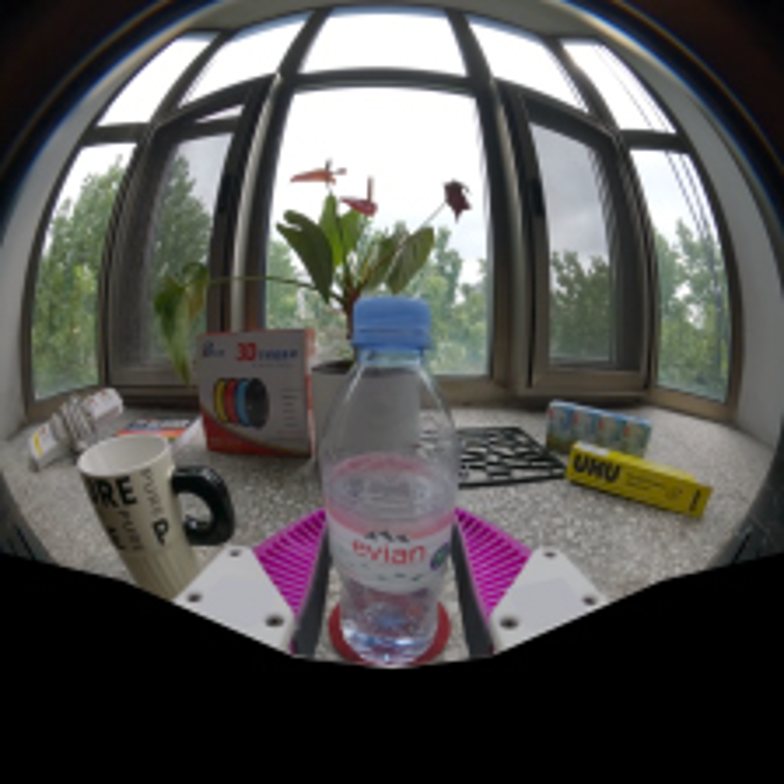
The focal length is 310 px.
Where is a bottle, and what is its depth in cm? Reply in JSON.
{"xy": [390, 449], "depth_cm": 10.9}
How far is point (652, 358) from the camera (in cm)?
76.0
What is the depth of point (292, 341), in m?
0.446
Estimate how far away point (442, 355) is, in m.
0.823
